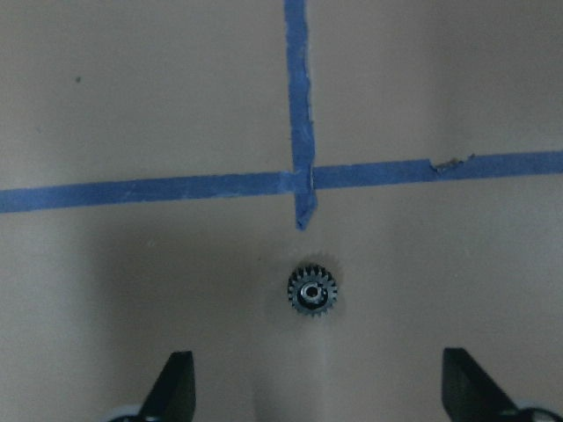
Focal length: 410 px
- How much farther from the viewer is pixel (28, 279) than pixel (454, 406)? Answer in cm. Tell me briefly.
- Close to 4.8 centimetres.
- Tell me the distance from the viewpoint to pixel (301, 345). Answer in cm. Tell me briefly.
- Somewhere near 19.1 centimetres.
- please estimate depth for pixel (220, 27)
Answer in cm. Tell me briefly.
- Estimated at 16.6 centimetres.
